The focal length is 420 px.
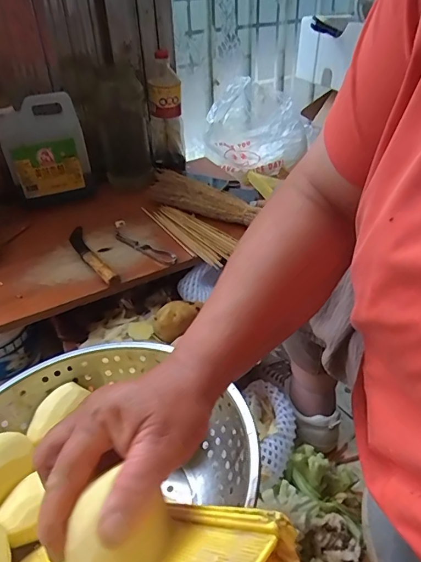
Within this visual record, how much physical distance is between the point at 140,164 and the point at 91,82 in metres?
0.237

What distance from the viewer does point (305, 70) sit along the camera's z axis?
1.217m

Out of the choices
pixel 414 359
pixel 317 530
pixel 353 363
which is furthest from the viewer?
pixel 317 530

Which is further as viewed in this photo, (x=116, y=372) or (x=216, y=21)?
(x=216, y=21)

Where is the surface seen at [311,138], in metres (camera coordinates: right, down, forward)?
(0.317, -0.444, 1.324)

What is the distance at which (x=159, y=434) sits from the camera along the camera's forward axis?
0.837 ft

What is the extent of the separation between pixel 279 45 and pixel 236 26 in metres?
0.160

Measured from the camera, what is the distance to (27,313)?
2.219 feet

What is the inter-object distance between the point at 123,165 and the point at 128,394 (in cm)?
83.4

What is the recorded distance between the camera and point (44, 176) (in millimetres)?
900

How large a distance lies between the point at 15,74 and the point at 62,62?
11.8cm

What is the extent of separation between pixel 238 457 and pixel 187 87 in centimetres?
97.2

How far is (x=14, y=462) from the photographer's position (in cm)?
45.3

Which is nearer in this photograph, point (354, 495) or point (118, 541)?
point (118, 541)

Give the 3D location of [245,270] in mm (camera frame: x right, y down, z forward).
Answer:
(28, -8, 334)

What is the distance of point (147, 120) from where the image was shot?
97.1cm

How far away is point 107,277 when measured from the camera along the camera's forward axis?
2.341 feet

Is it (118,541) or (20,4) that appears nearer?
(118,541)

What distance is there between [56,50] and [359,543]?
3.644ft

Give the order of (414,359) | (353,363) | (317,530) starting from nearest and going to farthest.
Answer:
1. (414,359)
2. (353,363)
3. (317,530)

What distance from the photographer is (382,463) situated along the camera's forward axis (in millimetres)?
290

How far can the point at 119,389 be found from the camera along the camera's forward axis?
282mm

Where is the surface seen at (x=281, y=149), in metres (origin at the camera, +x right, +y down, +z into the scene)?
(0.194, -0.360, 1.157)
